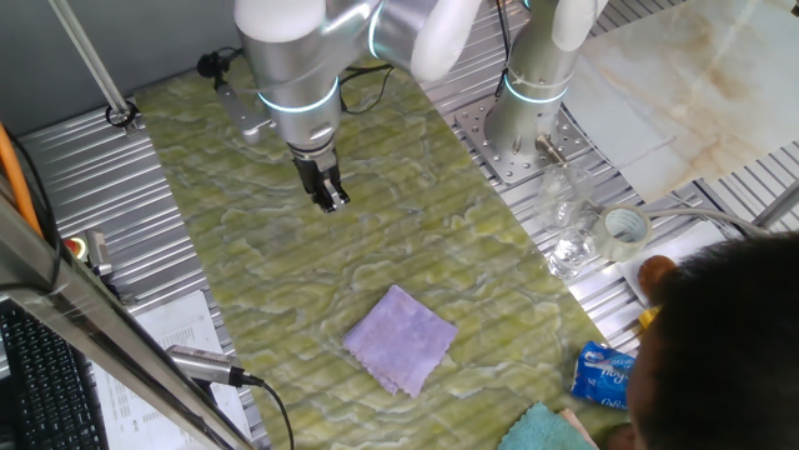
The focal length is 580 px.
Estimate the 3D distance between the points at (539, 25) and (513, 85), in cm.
15.4
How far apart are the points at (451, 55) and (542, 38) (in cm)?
40.1
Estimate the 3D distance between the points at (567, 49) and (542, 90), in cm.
10.1
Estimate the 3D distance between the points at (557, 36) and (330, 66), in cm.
48.1
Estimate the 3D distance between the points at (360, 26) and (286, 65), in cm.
9.5
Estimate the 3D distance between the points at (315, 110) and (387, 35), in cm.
12.9
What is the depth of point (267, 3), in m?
0.560
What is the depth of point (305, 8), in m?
0.572
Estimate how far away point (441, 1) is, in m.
0.622
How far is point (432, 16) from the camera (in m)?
0.622
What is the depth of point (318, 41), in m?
0.617
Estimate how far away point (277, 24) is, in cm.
57.2
